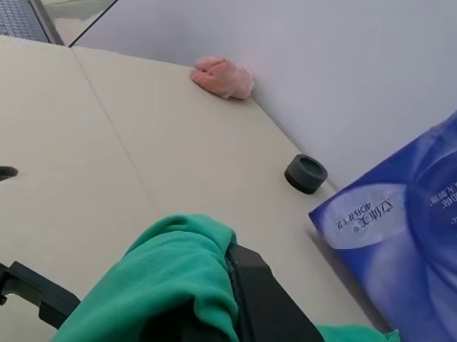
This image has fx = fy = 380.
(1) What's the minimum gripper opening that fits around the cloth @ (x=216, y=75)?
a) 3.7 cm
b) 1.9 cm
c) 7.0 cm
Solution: c)
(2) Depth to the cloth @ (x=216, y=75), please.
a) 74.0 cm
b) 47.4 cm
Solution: a)
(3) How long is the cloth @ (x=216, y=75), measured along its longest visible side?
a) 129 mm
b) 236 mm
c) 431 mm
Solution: a)
